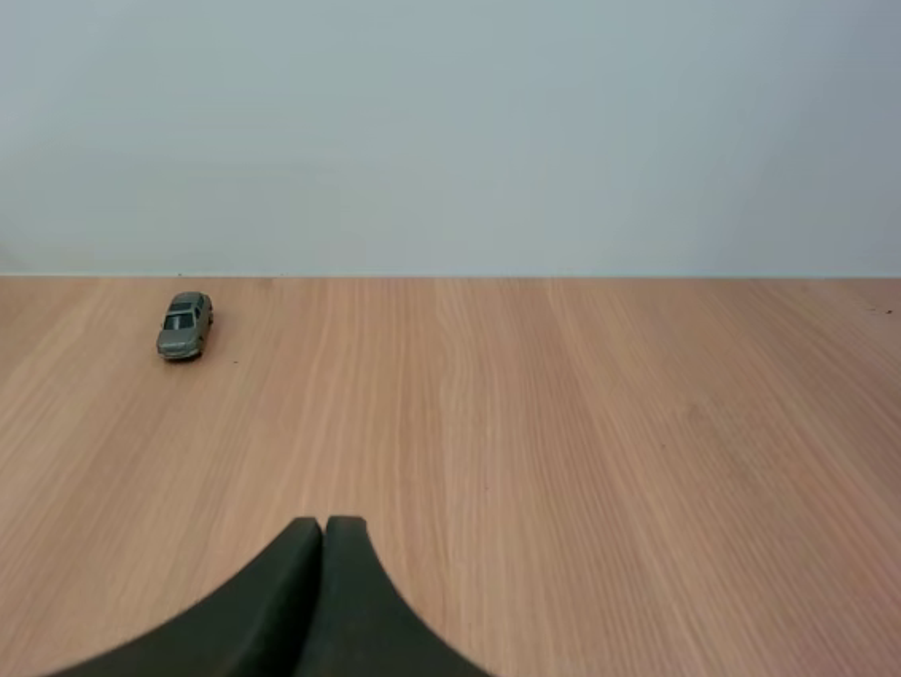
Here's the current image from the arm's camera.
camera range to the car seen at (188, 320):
39.7 centimetres
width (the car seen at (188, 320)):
2.8 centimetres
